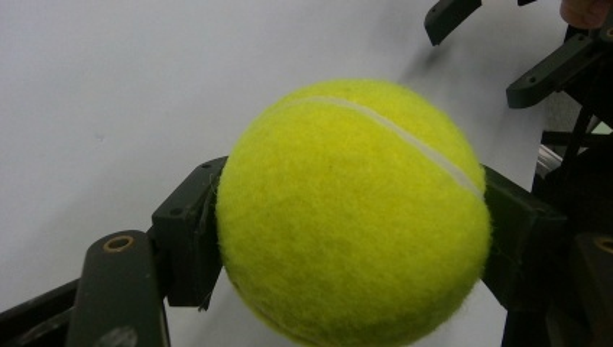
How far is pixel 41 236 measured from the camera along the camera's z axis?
0.139 meters

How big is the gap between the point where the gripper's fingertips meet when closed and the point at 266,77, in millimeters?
117

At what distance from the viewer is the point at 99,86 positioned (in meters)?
0.172

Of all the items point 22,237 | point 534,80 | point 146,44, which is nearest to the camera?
point 22,237

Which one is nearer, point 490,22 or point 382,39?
point 382,39

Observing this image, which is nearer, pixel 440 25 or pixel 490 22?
pixel 440 25

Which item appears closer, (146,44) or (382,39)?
(146,44)

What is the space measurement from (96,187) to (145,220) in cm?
2.9

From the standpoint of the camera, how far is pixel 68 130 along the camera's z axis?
15.9 centimetres

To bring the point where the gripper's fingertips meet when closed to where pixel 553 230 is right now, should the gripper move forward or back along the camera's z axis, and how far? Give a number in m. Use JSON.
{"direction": "back", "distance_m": 0.043}

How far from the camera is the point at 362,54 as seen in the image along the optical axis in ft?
0.765

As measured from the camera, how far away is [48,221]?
0.142 m

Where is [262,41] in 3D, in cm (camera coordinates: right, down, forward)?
(-3.0, -9.0, 21.3)

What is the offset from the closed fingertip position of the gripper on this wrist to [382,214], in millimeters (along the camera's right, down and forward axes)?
(1, 4, -66)

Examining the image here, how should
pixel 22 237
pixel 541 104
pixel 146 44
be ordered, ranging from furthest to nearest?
1. pixel 541 104
2. pixel 146 44
3. pixel 22 237

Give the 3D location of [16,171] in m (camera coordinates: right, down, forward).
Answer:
(-0.136, -0.001, 0.146)

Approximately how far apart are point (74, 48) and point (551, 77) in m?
0.256

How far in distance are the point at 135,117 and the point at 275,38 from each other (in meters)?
0.106

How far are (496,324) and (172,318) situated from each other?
18.0cm

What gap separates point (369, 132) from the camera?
0.047 metres

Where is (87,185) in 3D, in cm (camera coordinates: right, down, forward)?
(-10.7, 0.6, 15.2)

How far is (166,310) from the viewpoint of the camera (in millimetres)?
142

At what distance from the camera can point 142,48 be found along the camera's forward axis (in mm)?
187

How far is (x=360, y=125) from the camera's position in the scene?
0.048 meters

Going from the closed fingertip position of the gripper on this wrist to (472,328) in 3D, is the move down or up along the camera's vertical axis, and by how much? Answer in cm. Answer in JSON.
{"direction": "down", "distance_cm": 8.7}

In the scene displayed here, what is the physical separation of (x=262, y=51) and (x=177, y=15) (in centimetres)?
5.9
